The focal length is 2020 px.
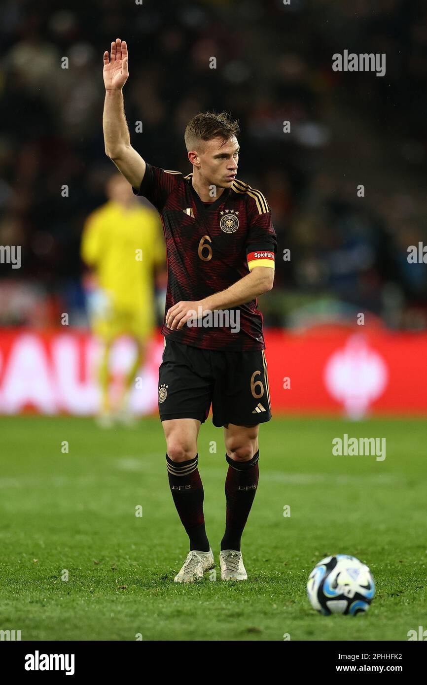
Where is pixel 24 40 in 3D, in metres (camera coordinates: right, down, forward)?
(-2.85, -4.56, 30.44)

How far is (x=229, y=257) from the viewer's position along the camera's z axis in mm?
9422

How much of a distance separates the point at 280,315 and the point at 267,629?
20.7m

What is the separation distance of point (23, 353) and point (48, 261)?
19.9ft

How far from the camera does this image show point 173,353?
9.49 metres

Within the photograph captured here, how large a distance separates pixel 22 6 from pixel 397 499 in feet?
60.5

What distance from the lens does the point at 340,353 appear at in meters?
24.0

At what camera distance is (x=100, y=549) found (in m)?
10.9

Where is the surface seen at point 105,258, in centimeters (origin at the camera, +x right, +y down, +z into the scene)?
(-123, -95, 2289)

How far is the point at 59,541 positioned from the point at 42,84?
20.1 metres

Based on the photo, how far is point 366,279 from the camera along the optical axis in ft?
98.3

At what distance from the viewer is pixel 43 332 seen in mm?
23906

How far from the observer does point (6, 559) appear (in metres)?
10.2

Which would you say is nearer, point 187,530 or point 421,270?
point 187,530

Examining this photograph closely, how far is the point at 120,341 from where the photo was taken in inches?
928

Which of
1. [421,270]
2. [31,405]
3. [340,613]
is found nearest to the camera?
[340,613]

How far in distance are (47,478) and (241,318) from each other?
641cm

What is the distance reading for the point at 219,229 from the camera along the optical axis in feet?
30.9

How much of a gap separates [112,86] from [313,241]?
2139 cm

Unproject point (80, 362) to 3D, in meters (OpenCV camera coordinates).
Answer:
(-1.56, 0.24, 23.75)

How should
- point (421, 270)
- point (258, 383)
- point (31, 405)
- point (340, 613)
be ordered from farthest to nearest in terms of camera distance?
1. point (421, 270)
2. point (31, 405)
3. point (258, 383)
4. point (340, 613)

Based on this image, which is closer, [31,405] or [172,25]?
[31,405]

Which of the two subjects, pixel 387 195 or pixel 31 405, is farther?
pixel 387 195
